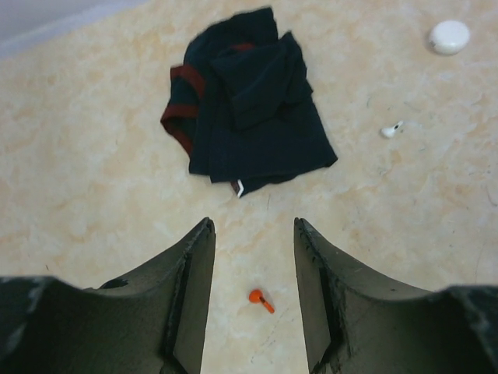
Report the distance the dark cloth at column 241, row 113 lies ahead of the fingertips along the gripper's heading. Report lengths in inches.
8.1 inches
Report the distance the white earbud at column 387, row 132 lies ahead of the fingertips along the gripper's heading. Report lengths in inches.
8.7 inches
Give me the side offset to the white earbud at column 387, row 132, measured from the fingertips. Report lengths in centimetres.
Right 16.8 centimetres
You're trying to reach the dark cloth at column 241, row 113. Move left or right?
Left
